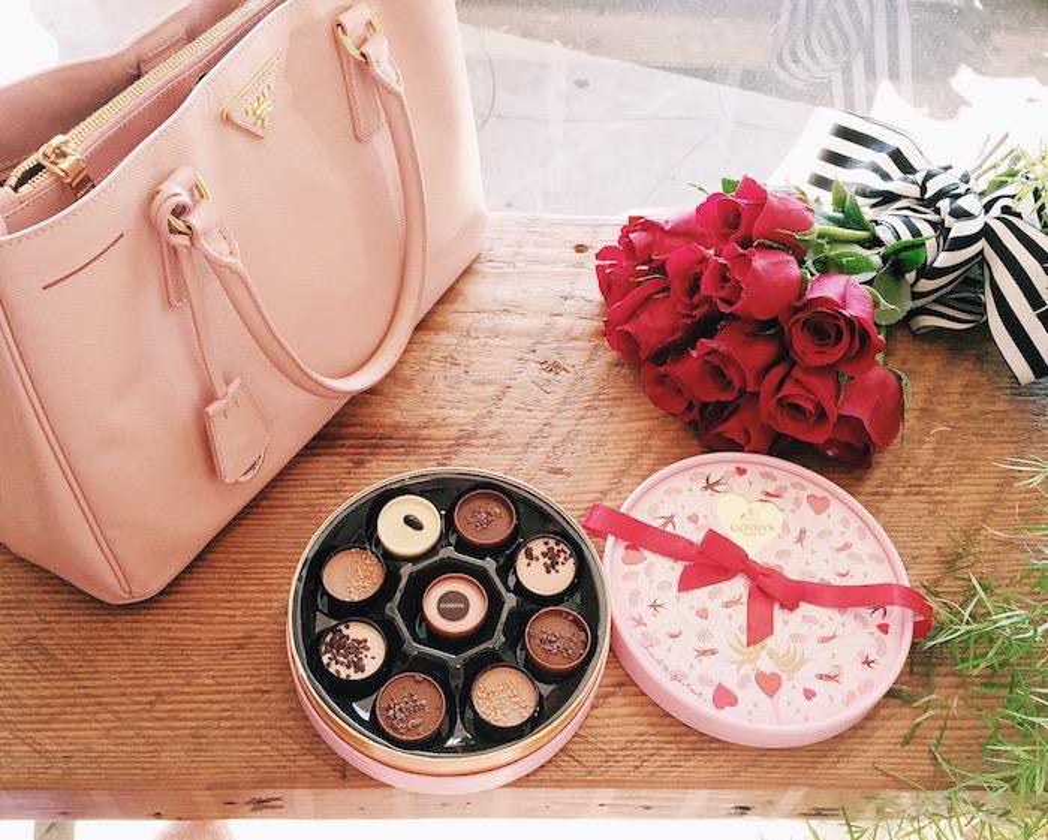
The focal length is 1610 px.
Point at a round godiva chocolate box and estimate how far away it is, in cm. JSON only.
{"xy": [446, 629], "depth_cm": 76.9}
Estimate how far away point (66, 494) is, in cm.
73.1
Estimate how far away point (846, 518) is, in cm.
83.9
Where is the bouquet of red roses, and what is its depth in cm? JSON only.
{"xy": [762, 319], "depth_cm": 82.0}
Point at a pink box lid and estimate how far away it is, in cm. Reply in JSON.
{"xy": [713, 619], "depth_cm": 80.1}
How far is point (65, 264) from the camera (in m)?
0.68
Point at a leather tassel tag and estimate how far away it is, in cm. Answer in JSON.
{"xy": [237, 434], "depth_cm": 78.4}
